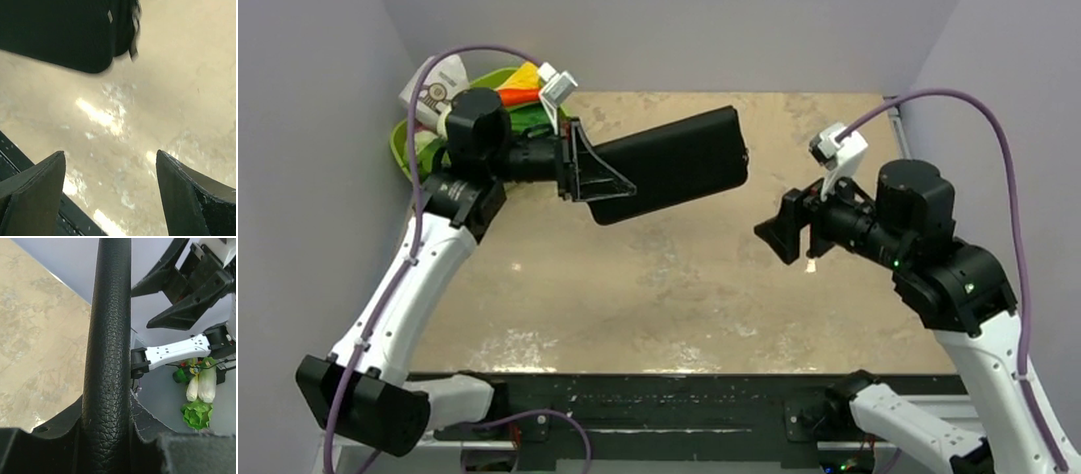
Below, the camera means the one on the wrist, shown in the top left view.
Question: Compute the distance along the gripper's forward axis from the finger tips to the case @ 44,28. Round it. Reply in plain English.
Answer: About 3 in.

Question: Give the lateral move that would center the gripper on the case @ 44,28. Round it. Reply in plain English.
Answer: 2 in to the left.

